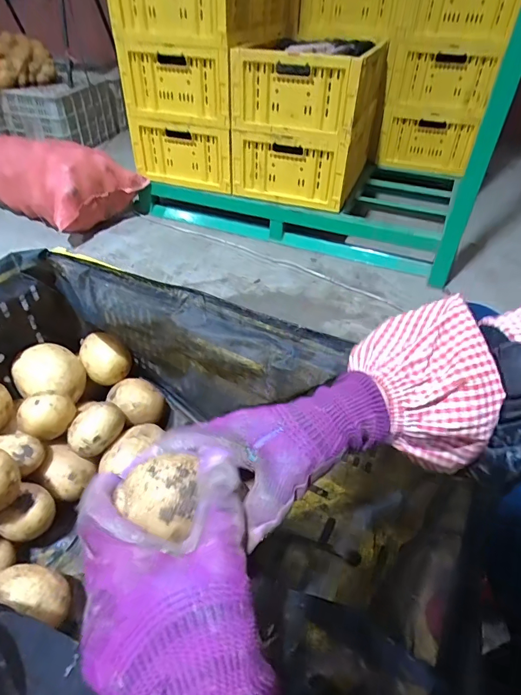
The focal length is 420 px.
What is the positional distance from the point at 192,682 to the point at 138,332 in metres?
0.396

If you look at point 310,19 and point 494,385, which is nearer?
point 494,385

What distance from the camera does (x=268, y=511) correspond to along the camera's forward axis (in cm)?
24.2

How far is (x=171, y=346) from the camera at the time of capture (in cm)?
51.5

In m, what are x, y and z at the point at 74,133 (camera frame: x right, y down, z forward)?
(-0.957, -1.102, 2.158)

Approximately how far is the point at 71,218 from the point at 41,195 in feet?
0.483

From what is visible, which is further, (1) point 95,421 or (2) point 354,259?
(2) point 354,259

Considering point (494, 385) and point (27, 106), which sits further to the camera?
point (27, 106)

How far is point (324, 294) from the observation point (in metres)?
1.315

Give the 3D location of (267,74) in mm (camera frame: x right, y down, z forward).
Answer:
(21, -831, 1274)

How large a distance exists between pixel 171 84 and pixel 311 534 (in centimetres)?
141.5

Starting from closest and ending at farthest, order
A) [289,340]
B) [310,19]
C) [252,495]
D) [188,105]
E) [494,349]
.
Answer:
1. [252,495]
2. [494,349]
3. [289,340]
4. [188,105]
5. [310,19]

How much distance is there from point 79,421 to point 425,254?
53.16 inches

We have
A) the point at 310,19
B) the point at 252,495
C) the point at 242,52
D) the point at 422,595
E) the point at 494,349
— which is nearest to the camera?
the point at 252,495

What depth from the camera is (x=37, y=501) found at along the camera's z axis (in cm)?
46.8

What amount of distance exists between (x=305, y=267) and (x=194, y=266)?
384mm

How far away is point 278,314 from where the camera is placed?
1.276 metres

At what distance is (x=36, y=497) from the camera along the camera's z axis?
472 millimetres

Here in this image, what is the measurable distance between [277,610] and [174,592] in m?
0.257

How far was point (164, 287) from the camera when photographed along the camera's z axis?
20.25 inches

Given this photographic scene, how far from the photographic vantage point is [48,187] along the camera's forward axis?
143.2 centimetres

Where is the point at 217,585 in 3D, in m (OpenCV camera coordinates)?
(-0.021, 0.118, 0.208)

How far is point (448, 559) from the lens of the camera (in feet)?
0.943
